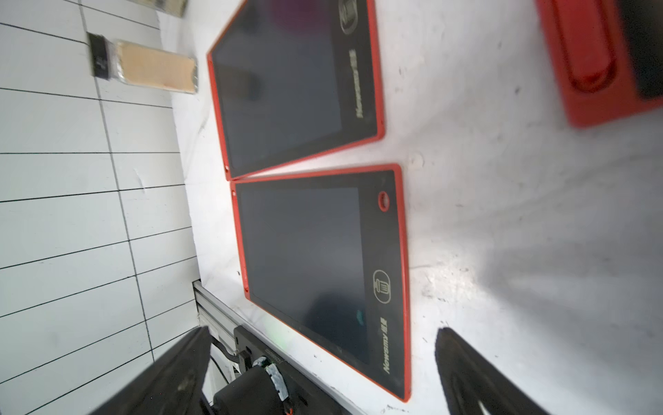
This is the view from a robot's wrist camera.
- How far am I from the red tablet at pixel [321, 225], measured at the fingertips? Round it.
- 10 cm
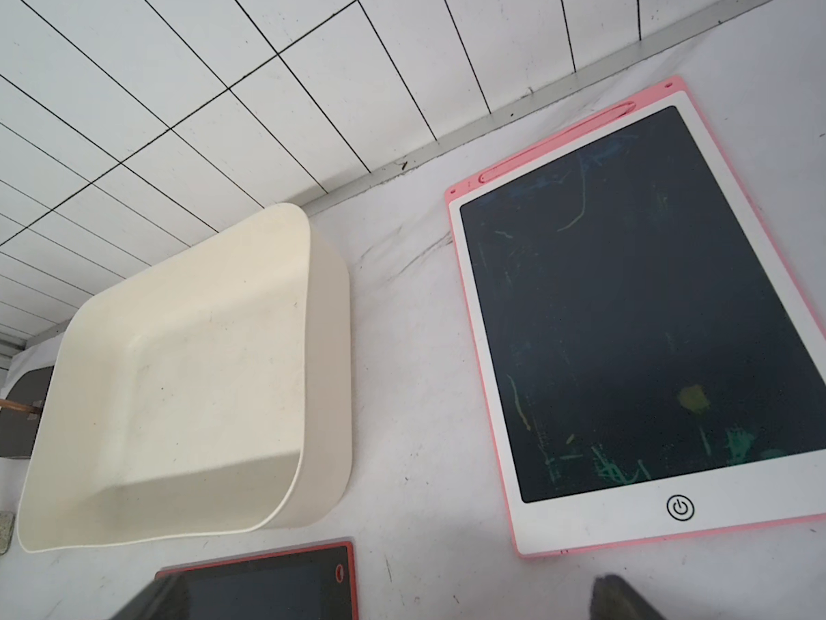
- How far am I from the top pink-framed writing tablet at pixel [676, 408], measured at the fingertips? Round it.
- 24 cm
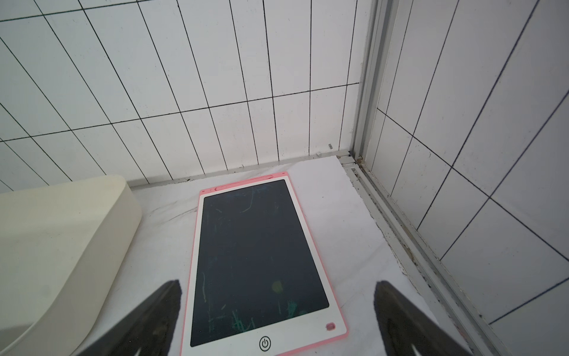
- How far am I from the writing tablet at pixel [261, 306], measured at the fingertips? Round it.
- 18 cm
